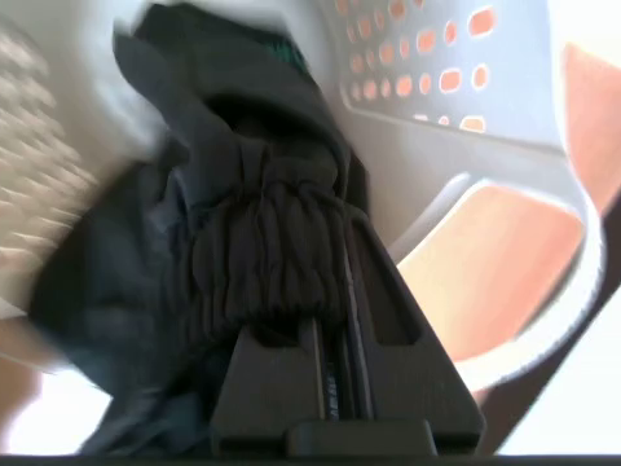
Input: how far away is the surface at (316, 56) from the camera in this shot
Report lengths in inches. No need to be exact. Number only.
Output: 19
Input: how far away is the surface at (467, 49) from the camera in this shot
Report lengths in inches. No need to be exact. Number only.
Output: 12
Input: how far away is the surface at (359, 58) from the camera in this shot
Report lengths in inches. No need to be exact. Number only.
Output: 17
